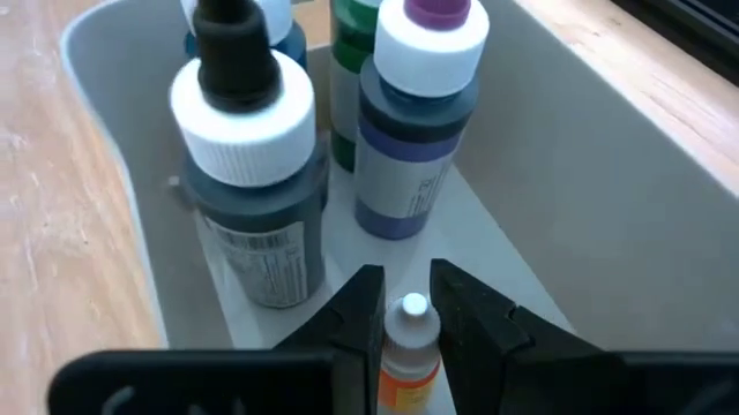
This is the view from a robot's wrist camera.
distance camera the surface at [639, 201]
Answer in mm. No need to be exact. 116 mm
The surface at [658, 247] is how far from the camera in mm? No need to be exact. 115 mm
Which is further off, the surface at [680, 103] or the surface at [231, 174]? the surface at [680, 103]
